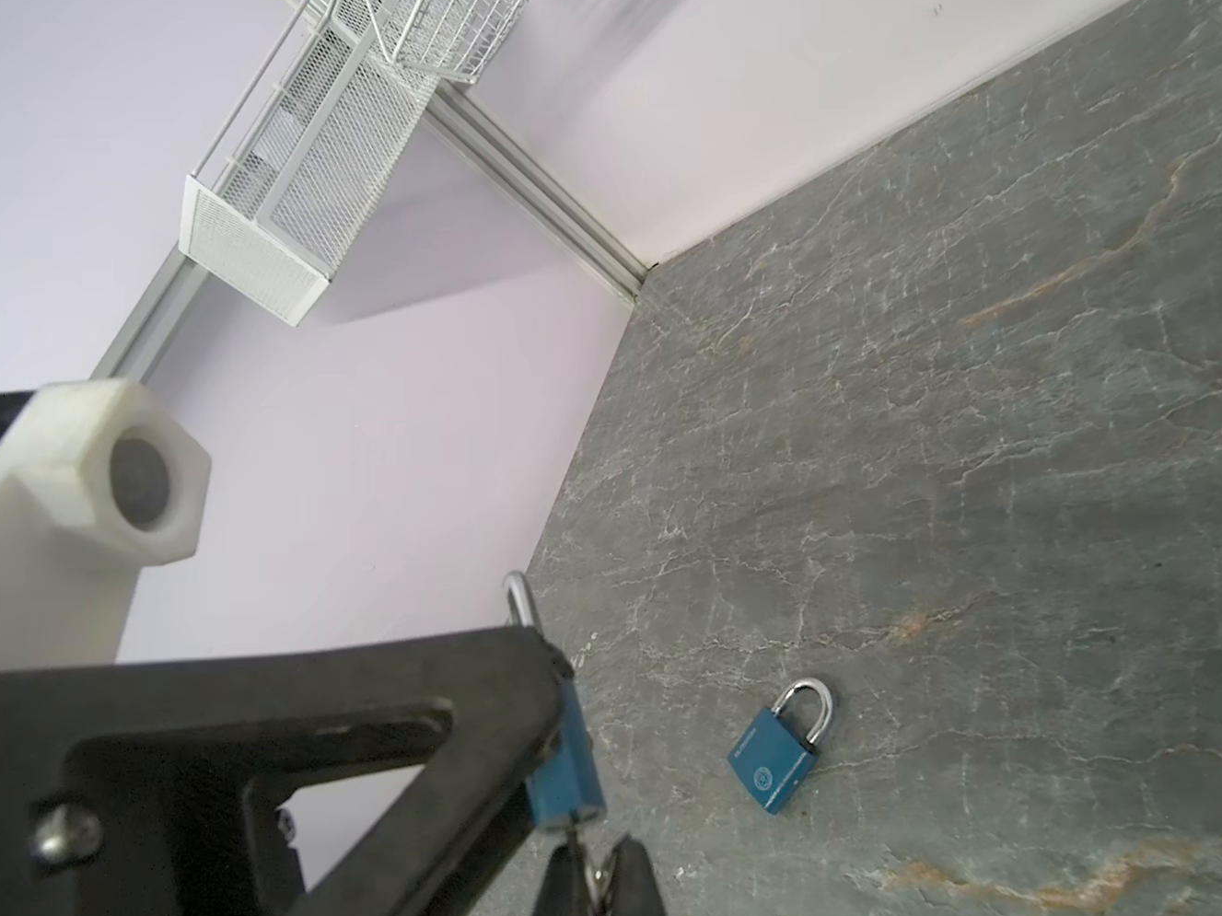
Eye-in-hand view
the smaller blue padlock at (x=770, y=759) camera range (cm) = 31
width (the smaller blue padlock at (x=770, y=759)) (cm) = 4
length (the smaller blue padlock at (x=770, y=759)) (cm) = 6
